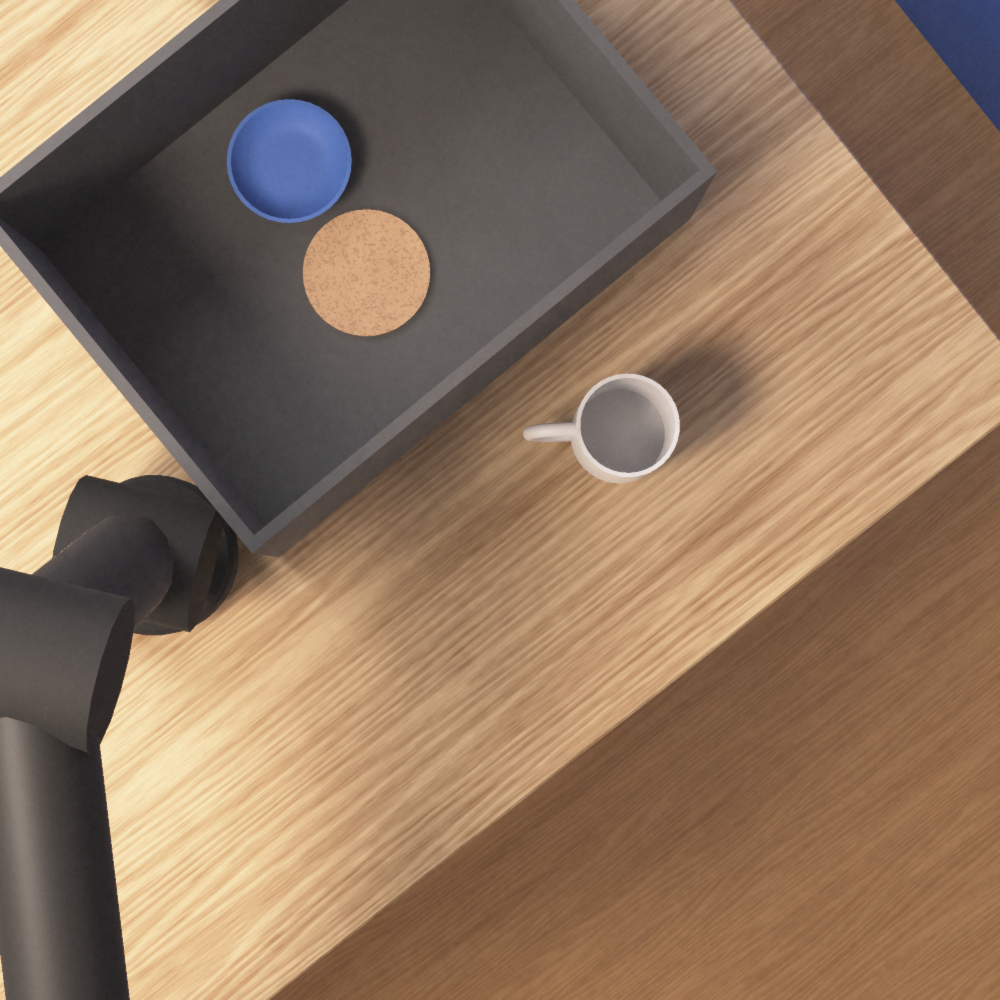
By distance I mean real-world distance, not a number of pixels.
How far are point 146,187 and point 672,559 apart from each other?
483 mm

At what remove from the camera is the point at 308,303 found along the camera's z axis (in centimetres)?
146.6

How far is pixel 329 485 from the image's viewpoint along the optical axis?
1.29m

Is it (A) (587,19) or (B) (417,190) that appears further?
(B) (417,190)

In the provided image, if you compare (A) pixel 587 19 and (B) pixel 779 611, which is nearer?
(A) pixel 587 19

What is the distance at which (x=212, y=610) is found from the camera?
1.43 metres

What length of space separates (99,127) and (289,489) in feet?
0.99

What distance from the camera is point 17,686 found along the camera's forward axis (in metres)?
1.05

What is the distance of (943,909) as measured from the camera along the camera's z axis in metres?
2.11

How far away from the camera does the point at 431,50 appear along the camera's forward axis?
4.842ft

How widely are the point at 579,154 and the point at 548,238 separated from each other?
2.67 inches

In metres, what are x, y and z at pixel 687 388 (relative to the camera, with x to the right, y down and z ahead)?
(0.141, -0.084, 1.469)

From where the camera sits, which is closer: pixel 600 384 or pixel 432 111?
pixel 600 384

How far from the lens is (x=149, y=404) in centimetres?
131.5

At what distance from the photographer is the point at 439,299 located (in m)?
1.47

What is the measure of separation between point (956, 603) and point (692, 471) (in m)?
0.76

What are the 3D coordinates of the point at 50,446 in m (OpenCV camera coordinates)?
(-0.336, -0.040, 1.463)

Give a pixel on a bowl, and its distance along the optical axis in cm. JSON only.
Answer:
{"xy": [289, 161], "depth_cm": 146.7}
